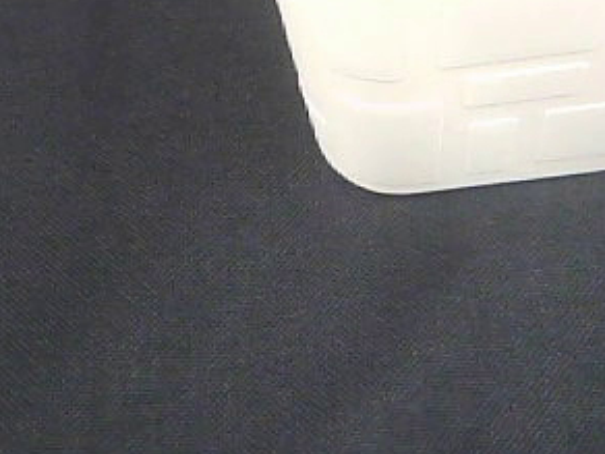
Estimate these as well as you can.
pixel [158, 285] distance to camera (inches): 14.5
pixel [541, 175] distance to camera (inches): 14.4
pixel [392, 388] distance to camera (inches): 13.4
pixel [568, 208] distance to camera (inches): 14.5
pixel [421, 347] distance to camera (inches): 13.7
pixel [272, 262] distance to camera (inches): 14.5
